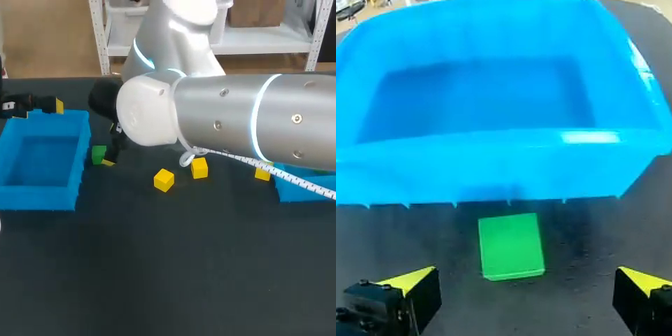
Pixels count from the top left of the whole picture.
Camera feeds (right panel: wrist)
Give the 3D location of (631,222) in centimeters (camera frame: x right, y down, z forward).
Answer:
(7.9, 3.4, 13.5)

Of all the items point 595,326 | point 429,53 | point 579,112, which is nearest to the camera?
point 595,326

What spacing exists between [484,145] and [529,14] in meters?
0.165

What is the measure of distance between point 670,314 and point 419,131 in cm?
19.6

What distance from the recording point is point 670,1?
204.6 centimetres

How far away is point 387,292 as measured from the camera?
0.223 ft

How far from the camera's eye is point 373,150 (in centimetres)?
9.6

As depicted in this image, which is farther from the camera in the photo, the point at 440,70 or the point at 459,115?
the point at 440,70

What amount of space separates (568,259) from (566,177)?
0.048 meters

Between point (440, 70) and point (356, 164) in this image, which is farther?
point (440, 70)

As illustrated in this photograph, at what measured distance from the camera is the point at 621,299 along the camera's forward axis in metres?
0.084

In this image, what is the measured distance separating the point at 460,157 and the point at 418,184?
0.043m

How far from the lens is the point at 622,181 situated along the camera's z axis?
0.125 m

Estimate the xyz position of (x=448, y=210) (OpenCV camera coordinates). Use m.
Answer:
(-0.036, 0.026, 0.152)

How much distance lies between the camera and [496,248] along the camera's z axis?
11.4cm

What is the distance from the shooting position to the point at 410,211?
15.4 cm

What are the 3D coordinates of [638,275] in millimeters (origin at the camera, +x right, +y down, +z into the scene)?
(53, 43, 80)

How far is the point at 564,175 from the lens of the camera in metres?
0.120

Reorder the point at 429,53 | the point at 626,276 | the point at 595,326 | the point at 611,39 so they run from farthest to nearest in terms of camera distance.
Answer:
the point at 429,53 → the point at 611,39 → the point at 595,326 → the point at 626,276

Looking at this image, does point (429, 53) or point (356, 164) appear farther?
point (429, 53)

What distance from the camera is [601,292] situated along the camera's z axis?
0.117m

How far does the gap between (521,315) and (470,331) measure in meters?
0.031

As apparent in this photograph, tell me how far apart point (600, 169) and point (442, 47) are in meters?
0.194
